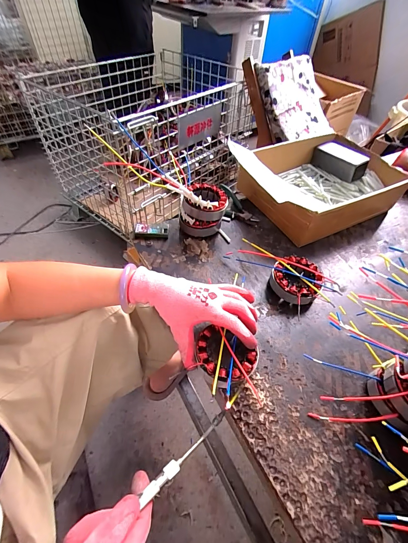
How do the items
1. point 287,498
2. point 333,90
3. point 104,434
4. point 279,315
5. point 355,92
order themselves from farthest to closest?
point 333,90
point 355,92
point 104,434
point 279,315
point 287,498

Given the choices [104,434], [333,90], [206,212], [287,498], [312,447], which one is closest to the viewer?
[287,498]

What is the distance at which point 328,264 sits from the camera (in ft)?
1.793

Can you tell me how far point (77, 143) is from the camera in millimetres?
1147

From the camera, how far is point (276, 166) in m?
0.710

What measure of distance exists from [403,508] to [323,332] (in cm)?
21.9

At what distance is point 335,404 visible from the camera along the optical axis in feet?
1.222

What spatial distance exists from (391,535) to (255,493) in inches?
21.75

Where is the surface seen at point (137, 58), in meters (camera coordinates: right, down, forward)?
(-0.338, -1.081, 1.391)

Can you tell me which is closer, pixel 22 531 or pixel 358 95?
pixel 22 531

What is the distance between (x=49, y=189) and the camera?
5.379 feet

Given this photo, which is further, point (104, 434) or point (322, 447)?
point (104, 434)

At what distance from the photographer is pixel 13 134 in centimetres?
167.8

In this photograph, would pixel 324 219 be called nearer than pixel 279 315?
No

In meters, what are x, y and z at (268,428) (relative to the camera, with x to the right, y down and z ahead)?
(0.082, 0.200, 0.348)

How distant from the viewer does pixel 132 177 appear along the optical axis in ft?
3.486

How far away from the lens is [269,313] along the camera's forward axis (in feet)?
1.513

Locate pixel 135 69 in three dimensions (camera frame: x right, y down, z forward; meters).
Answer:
(-0.351, -1.035, 1.406)

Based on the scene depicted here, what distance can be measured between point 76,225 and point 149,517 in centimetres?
139.2

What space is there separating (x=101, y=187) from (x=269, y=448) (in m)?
1.226

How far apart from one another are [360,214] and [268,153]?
250mm

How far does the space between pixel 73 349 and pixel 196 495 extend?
0.609 metres

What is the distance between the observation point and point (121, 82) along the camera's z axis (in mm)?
1428
